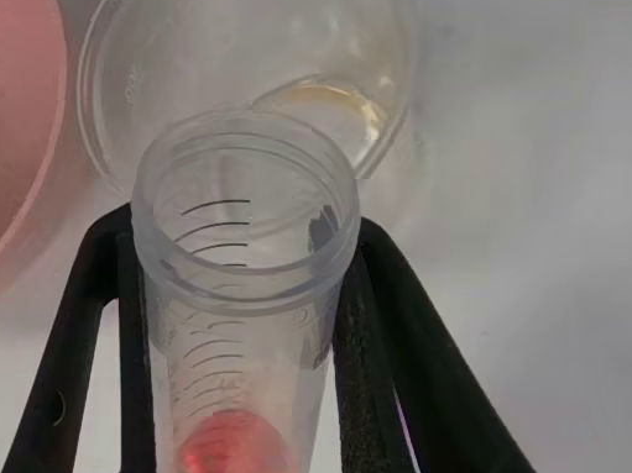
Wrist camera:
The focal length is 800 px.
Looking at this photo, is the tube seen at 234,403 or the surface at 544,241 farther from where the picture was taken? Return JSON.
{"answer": "surface at 544,241"}
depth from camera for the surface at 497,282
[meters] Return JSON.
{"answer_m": 0.277}
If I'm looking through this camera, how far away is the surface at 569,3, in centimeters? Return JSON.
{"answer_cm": 29.0}
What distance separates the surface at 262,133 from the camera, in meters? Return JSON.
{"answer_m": 0.123}
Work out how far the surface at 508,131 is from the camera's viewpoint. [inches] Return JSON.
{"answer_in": 11.2}
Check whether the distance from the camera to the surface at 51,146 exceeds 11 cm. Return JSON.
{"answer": true}
